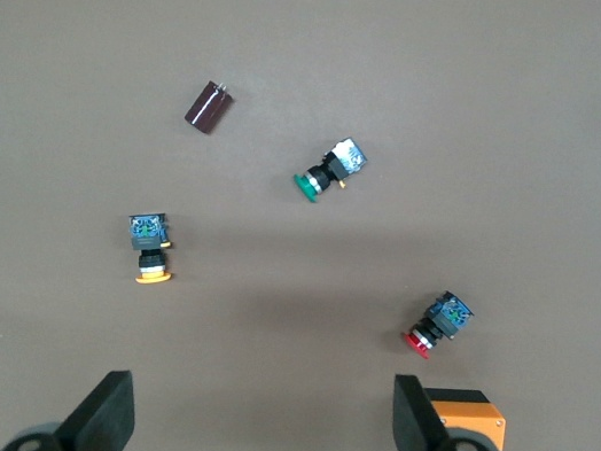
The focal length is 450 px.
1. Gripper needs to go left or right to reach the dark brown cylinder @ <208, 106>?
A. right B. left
B
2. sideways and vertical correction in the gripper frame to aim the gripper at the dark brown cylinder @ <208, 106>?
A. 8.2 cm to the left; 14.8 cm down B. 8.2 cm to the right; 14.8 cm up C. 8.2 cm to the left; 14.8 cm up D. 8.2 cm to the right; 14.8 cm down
C
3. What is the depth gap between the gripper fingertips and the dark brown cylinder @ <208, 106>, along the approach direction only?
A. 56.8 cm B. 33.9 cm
B
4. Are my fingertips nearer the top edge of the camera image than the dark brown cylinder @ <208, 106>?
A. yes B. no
B
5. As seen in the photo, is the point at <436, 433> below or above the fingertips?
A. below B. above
A
